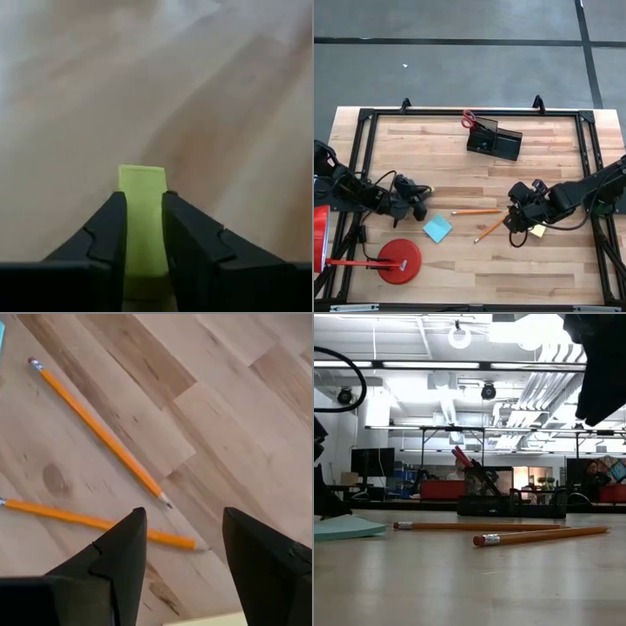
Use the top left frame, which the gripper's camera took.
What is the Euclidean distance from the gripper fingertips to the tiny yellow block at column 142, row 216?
roughly 1.3 centimeters
